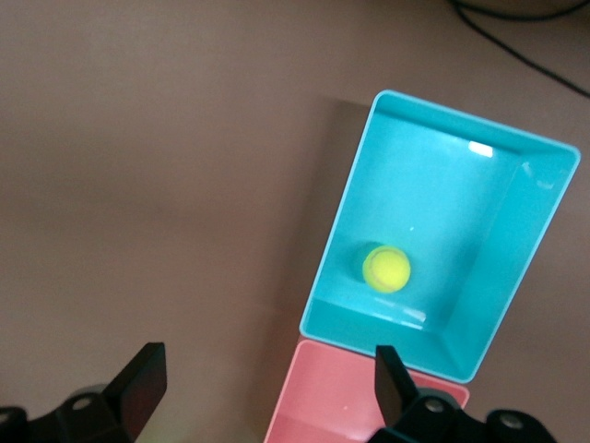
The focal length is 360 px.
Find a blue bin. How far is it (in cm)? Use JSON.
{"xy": [516, 267], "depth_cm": 44.0}
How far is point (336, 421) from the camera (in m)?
0.61
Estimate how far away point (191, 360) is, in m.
0.61
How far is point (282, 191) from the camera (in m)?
0.53
